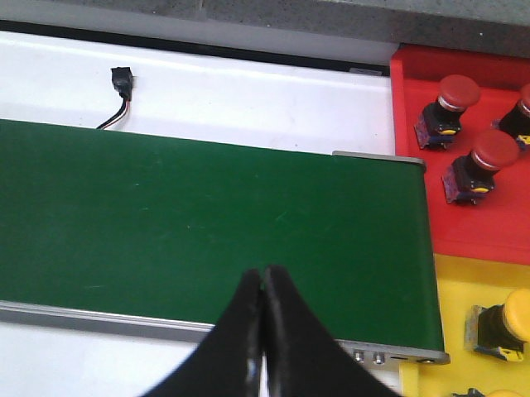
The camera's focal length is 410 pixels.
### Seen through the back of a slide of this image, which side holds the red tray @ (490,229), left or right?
left

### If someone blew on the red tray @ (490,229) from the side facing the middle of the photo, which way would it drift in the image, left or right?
right

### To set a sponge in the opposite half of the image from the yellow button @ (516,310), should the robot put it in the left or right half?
left

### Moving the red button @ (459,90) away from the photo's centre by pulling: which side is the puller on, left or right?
right

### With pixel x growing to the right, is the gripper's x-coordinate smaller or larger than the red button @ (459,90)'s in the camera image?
smaller

